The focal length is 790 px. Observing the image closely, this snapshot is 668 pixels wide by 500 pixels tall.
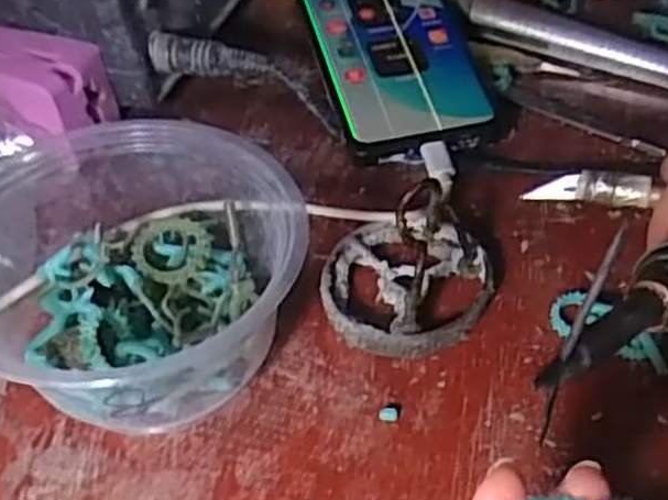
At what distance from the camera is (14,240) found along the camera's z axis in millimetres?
335

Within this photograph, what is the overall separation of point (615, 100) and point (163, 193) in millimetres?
251

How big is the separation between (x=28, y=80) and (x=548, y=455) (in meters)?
0.262

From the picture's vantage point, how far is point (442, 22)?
1.387 feet

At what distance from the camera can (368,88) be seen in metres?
0.390

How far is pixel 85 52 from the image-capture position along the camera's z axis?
14.98 inches

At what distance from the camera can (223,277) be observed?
12.05 inches

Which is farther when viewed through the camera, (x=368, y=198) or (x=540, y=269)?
(x=368, y=198)

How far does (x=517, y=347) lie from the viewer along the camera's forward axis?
1.001 feet

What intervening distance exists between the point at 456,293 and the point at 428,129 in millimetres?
89

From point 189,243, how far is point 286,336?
0.050m

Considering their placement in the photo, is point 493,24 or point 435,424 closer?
point 435,424

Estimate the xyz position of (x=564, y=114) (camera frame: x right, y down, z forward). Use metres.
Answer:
(0.121, -0.071, 0.408)

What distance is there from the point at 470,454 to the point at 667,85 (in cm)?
25.5

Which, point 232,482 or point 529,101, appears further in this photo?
point 529,101

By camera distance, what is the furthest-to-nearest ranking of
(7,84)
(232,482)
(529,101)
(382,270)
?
(529,101) → (7,84) → (382,270) → (232,482)

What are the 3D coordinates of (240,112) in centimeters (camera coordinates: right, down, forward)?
(-4.3, -6.6, 40.9)

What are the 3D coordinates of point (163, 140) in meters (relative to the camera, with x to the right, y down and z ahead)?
(-0.059, -0.039, 0.306)

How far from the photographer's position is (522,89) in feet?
1.372

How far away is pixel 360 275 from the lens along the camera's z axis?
0.336 meters

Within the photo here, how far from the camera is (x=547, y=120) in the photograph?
0.408 meters

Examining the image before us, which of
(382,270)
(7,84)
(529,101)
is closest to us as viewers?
(382,270)

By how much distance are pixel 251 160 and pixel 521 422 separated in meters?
0.136
